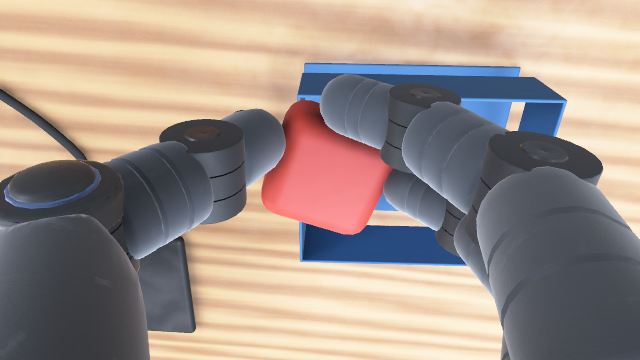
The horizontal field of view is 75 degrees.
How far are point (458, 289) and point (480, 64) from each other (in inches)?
12.37

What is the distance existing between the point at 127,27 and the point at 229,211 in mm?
371

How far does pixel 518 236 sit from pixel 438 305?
22.53 inches

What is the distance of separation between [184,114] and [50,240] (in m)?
0.409

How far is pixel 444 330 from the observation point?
62.6 cm

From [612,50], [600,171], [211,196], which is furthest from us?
[612,50]

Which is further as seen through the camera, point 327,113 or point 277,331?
point 277,331

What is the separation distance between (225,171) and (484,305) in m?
0.575

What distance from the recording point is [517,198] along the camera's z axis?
7.8cm

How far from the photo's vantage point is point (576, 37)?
41.0 cm

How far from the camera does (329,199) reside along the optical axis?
15.7cm

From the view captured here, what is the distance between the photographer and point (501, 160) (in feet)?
0.286

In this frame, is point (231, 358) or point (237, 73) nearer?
point (237, 73)

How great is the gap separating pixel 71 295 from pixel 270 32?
15.23 inches

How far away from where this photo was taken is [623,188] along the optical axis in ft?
1.623

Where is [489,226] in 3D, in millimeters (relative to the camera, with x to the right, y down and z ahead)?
(33, 9, 81)

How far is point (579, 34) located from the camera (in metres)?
0.409

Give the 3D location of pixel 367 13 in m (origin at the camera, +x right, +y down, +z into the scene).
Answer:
(0.046, -0.161, 0.404)

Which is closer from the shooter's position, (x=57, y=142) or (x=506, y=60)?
(x=506, y=60)

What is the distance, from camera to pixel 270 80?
1.445 feet

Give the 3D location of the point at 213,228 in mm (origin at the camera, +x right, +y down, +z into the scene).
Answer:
(-138, 63, 541)

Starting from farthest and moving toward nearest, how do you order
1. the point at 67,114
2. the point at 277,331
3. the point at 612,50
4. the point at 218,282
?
the point at 277,331 > the point at 218,282 > the point at 67,114 > the point at 612,50

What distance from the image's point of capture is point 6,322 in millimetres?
60
